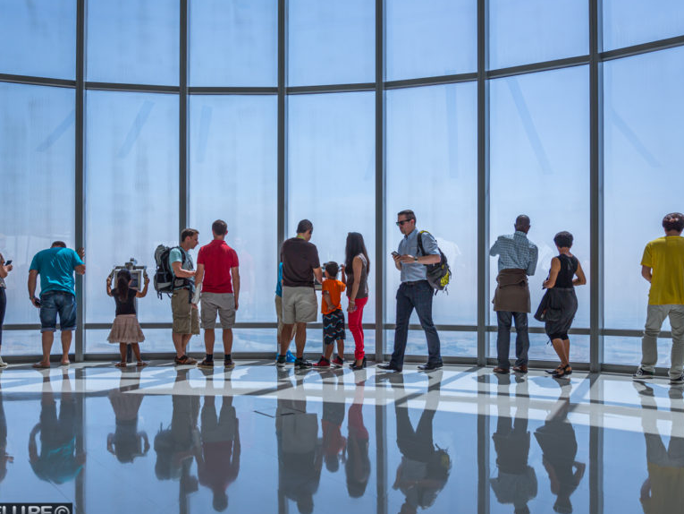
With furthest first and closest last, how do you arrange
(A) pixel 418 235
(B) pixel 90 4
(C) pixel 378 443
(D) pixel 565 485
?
1. (B) pixel 90 4
2. (A) pixel 418 235
3. (C) pixel 378 443
4. (D) pixel 565 485

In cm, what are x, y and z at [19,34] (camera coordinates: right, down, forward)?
(-397, -273, 725)

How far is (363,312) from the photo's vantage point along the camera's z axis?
24.3 ft

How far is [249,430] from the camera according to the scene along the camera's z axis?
352cm

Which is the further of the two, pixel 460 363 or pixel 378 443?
pixel 460 363

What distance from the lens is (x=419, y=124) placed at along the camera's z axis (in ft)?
24.2

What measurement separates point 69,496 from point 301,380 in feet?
11.3

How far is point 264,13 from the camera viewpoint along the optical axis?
25.5 ft

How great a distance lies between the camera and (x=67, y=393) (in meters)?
4.92

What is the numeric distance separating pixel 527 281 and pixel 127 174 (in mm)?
5079

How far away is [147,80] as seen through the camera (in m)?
7.61

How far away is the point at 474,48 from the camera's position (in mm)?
7202

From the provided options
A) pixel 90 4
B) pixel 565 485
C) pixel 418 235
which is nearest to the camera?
pixel 565 485

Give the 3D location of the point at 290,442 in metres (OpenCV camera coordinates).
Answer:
(-0.28, 1.02, 3.22)

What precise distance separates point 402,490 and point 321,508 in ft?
1.29

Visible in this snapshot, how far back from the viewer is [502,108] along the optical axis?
7.03 metres

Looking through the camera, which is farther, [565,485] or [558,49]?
[558,49]

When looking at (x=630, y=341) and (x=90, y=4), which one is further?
(x=90, y=4)

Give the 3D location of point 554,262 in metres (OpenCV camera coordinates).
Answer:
(2.20, 0.06, 6.07)

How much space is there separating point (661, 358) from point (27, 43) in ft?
26.8

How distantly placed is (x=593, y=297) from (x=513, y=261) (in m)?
1.00

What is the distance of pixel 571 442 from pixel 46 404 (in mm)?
3704

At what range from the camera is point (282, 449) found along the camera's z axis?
308 cm
